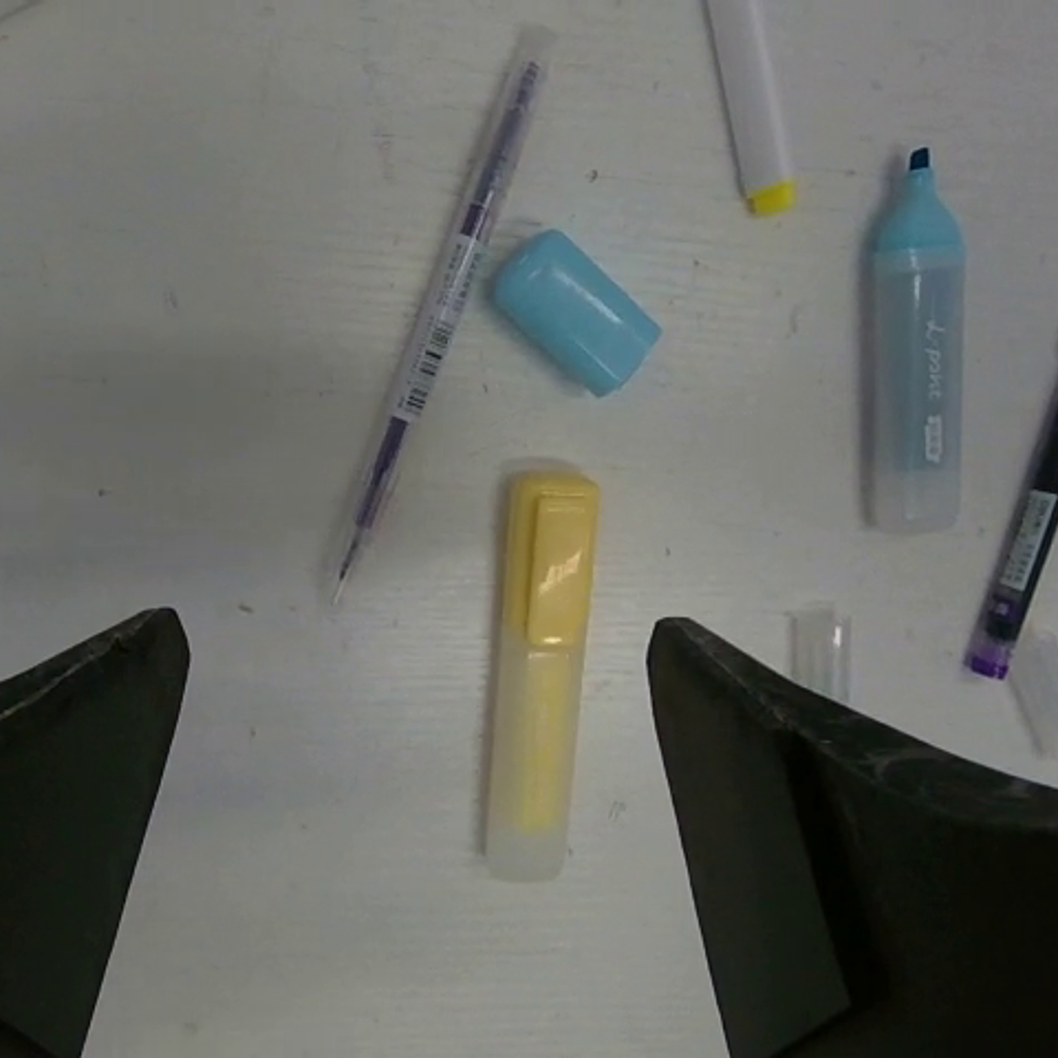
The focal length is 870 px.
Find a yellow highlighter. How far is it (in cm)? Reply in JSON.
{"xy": [538, 662], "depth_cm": 23.3}
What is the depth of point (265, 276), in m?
0.218
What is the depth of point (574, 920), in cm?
26.7
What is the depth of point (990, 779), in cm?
7.9
